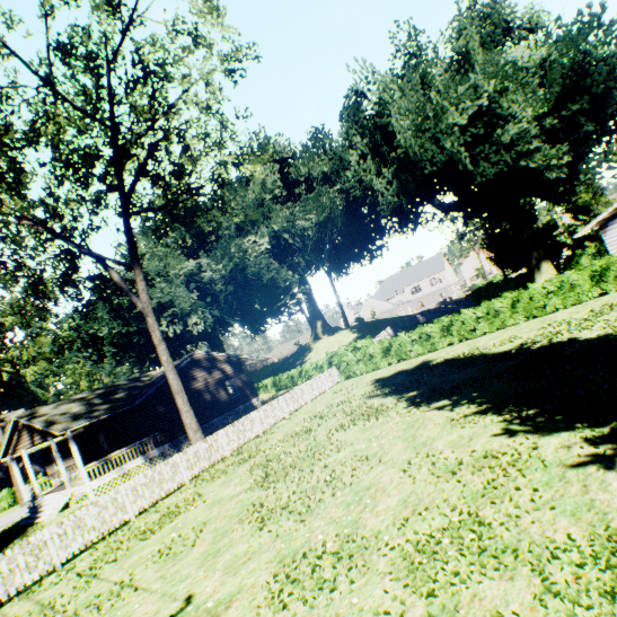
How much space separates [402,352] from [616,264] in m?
12.9

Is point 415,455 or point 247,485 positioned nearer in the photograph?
point 415,455

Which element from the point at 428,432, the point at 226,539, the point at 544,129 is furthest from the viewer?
the point at 544,129

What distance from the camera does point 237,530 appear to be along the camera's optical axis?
8890 millimetres

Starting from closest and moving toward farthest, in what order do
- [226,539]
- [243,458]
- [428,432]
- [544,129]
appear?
[226,539]
[428,432]
[243,458]
[544,129]

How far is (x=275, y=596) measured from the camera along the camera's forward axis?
228 inches

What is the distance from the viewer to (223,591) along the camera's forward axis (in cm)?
655

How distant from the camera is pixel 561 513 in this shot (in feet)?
16.0

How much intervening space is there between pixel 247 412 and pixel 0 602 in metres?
21.4

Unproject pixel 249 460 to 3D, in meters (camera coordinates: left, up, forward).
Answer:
(2.50, -6.59, 15.44)

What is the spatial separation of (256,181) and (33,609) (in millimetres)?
38470

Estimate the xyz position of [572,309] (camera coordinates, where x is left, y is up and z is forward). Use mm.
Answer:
(-14183, -91, 18759)

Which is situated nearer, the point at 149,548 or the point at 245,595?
the point at 245,595

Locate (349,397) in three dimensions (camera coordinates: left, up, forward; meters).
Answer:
(-2.35, -5.12, 20.31)

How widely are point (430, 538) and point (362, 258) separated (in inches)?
1909

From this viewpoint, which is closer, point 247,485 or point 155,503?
point 247,485

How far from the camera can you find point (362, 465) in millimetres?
9697

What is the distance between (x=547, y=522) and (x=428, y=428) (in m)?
5.61

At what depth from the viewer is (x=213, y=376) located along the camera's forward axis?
30666 mm

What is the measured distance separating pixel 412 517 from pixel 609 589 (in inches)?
126

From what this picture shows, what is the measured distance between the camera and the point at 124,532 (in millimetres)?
12442

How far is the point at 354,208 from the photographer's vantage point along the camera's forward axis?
42.6 m

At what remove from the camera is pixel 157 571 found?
28.1 feet
